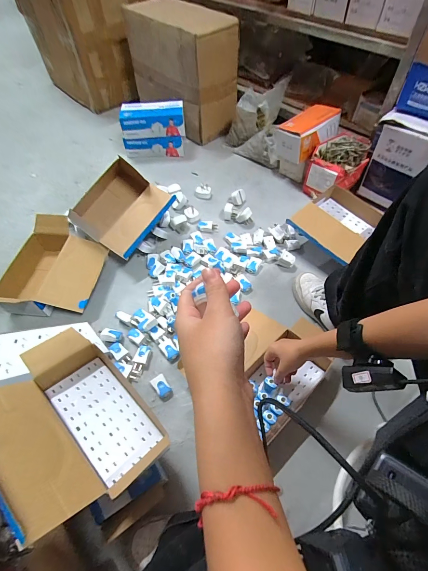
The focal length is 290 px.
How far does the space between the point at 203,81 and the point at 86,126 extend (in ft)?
1.72

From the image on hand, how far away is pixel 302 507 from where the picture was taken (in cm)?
45.6

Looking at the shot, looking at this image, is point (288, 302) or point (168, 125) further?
point (168, 125)

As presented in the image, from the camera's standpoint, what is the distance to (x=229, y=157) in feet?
3.69

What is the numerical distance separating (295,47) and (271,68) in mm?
122

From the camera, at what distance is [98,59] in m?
1.11

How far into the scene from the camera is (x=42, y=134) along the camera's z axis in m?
1.15

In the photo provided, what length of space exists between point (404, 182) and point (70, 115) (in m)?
1.27

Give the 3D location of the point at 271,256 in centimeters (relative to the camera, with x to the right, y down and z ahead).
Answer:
(16.0, -7.4, 80.4)

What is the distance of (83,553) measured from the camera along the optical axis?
0.40 m

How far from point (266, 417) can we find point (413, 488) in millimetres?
302

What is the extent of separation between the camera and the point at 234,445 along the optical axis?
141 mm

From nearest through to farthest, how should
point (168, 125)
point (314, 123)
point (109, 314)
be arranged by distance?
point (109, 314), point (314, 123), point (168, 125)

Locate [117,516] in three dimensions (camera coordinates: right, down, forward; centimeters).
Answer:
(-14.5, 35.0, 40.1)

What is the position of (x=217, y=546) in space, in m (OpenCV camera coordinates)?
(0.002, 0.121, 0.122)

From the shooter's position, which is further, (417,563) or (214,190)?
(214,190)

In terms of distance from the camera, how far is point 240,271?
2.579 ft

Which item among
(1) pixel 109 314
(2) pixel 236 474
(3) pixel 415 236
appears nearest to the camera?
(2) pixel 236 474

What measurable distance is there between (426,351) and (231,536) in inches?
11.36

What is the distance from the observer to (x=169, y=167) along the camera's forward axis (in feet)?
3.56

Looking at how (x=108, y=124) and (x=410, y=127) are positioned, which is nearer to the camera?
(x=410, y=127)

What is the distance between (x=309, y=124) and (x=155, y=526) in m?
1.06

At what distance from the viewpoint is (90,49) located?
106.9 cm
